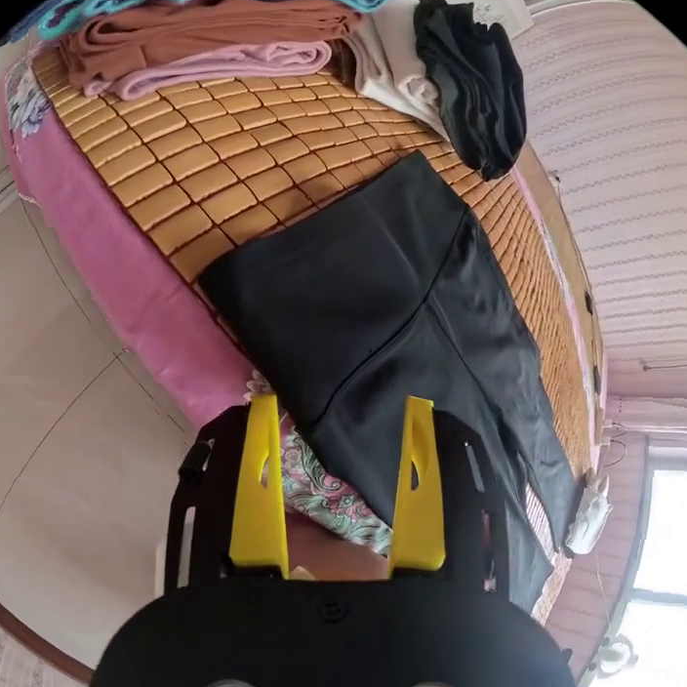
The spot at pixel (170, 292) appears at a camera distance of 16.3 centimetres.
In this image, the depth of the spot at pixel (482, 406) is roughly 31.0 centimetres.
Of the spot at pixel (335, 456) and the spot at pixel (556, 549), the one with the larger depth is the spot at pixel (556, 549).
Of the spot at pixel (118, 416) and the spot at pixel (161, 252), the one nearer the lens is the spot at pixel (161, 252).
